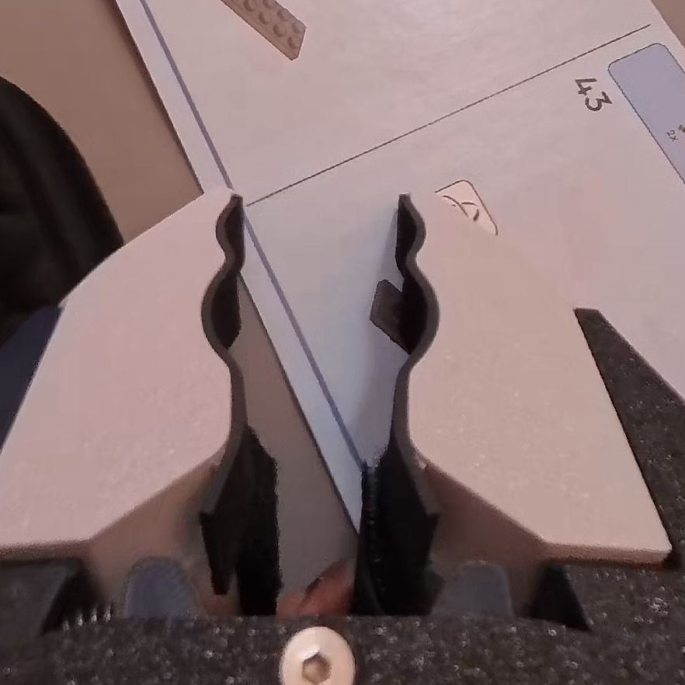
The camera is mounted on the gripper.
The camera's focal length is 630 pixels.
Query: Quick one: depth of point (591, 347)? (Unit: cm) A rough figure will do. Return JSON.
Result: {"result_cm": 9}
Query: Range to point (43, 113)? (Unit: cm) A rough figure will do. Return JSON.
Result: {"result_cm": 14}
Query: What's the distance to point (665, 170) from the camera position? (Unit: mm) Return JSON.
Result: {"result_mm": 147}
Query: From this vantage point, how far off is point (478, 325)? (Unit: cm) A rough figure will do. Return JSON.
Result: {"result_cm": 9}
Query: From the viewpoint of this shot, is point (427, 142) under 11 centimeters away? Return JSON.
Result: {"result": false}
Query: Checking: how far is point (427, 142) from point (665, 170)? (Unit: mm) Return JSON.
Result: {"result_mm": 58}
